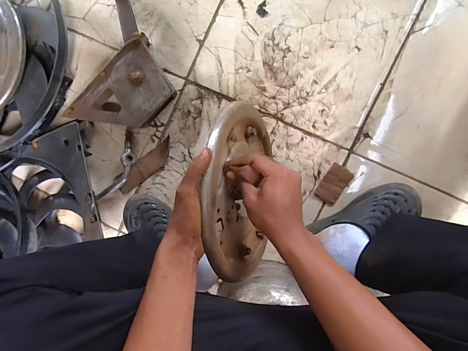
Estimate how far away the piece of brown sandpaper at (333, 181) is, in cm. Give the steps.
Edges: (345, 167), (321, 201)
Actual span ≈ 9.4 cm
Span in the image = √((345 − 321)² + (201 − 167)²) = 42 px
Focal length ≈ 270 px
Distance = focal length × actual span ÷ span in the image = 270 × 9.4 ÷ 42 = 60.4 cm
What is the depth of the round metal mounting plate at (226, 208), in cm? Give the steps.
Edges: (241, 101), (228, 281)
Actual span ≈ 30.7 cm
Span in the image = √((241 − 228)² + (281 − 101)²) = 180 px
Distance = focal length × actual span ÷ span in the image = 270 × 30.7 ÷ 180 = 46.0 cm
